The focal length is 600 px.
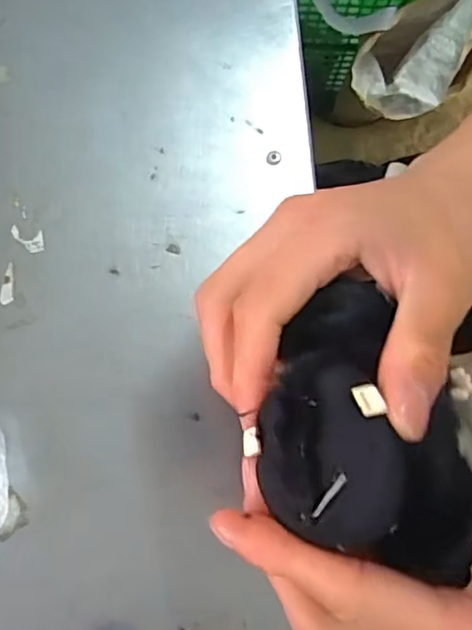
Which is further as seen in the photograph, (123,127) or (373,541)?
(123,127)

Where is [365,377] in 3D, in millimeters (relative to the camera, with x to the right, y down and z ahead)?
(43, 19, 217)

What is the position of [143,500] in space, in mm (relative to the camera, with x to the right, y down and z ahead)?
(-48, 88, 319)

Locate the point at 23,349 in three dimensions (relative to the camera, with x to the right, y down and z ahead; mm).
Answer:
(-117, 18, 327)

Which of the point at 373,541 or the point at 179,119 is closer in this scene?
the point at 373,541

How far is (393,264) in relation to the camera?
230 mm

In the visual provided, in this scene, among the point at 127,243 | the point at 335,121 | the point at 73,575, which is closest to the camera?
the point at 73,575

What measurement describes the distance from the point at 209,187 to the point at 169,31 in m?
0.120

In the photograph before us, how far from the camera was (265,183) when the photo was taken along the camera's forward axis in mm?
357

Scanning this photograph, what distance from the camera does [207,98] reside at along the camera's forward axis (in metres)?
0.365

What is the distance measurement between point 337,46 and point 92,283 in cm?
68.3

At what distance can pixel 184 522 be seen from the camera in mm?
317

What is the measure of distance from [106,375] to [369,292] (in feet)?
0.512

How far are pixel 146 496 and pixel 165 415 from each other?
39 mm

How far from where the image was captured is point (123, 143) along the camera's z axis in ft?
1.171

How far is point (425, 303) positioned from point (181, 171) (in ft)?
0.600

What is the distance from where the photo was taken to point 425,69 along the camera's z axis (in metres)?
0.728

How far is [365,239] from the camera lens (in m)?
0.224

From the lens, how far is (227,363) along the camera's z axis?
0.243 meters

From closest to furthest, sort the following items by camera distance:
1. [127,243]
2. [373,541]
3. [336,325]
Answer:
1. [373,541]
2. [336,325]
3. [127,243]

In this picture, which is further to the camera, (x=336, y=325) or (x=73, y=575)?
(x=73, y=575)

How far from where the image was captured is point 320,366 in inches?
8.83

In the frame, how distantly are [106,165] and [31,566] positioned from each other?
0.215 m
